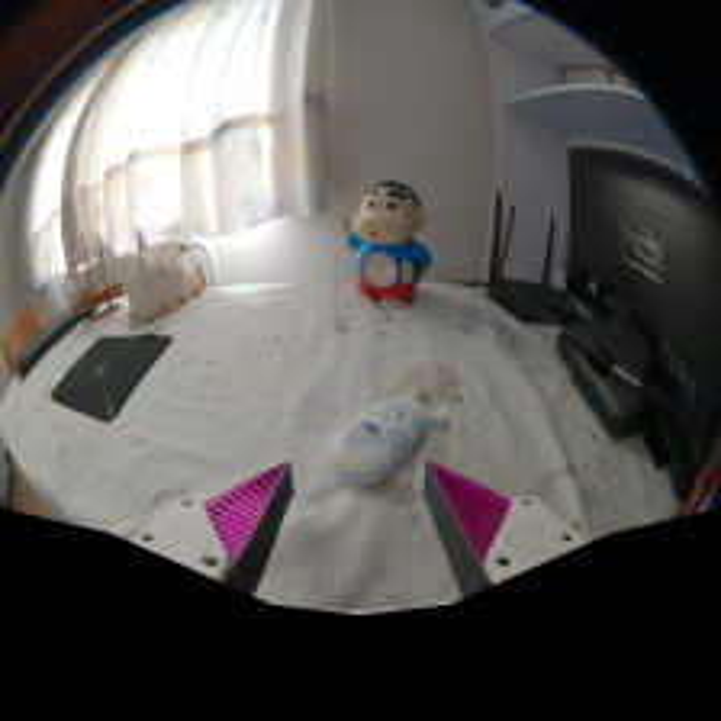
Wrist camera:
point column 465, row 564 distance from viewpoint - 7.3 centimetres
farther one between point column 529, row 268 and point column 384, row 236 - Point column 529, row 268
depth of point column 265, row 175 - 60.6 centimetres
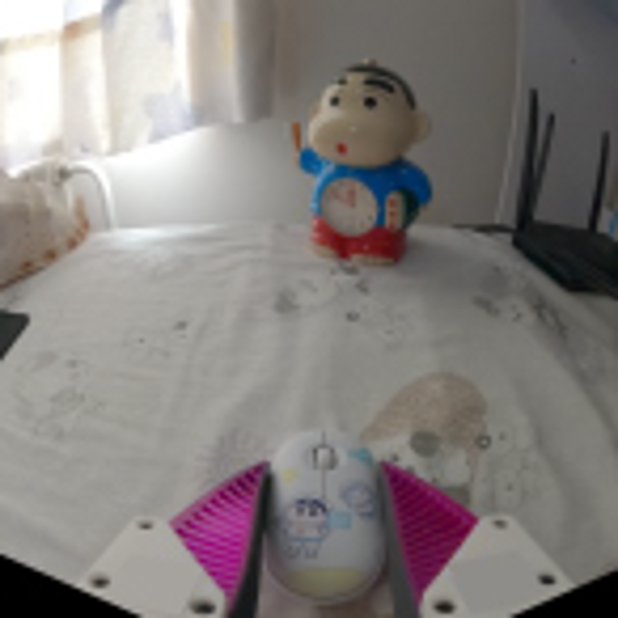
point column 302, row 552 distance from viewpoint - 10.7 centimetres
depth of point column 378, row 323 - 32.2 centimetres
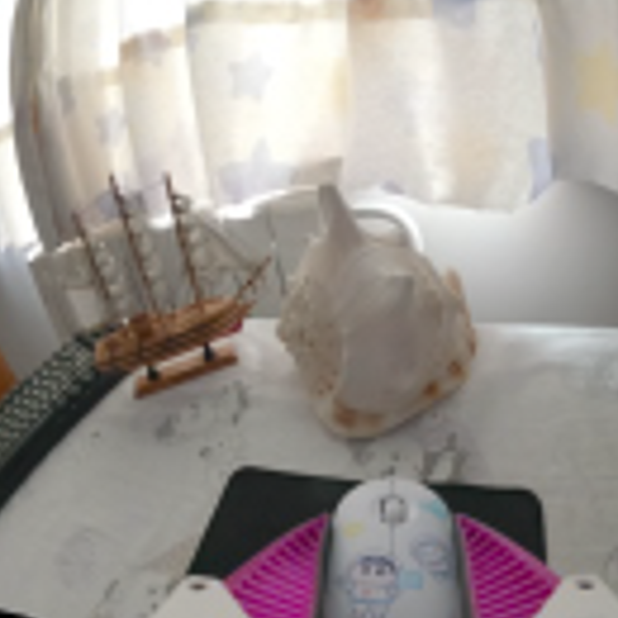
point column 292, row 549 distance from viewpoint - 11.7 centimetres
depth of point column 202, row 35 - 51.5 centimetres
